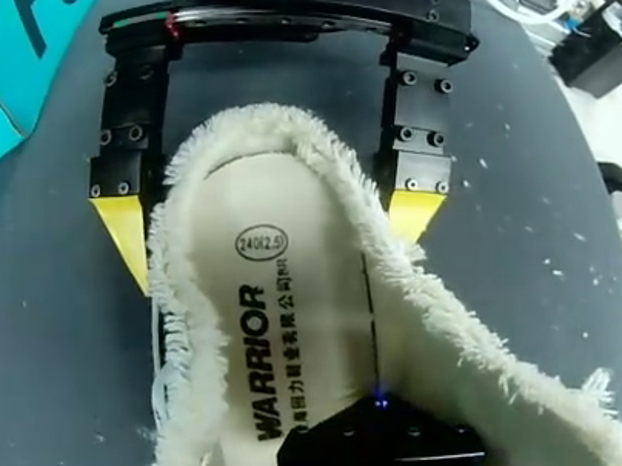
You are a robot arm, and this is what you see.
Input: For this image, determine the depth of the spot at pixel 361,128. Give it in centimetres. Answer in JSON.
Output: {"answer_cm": 15.6}
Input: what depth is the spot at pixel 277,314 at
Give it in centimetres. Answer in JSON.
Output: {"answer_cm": 9.9}
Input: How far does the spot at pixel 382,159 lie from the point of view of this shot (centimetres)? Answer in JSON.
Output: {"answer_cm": 10.9}
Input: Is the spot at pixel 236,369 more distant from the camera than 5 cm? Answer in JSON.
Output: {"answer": true}
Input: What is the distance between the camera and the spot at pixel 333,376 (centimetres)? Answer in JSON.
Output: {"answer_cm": 9.6}
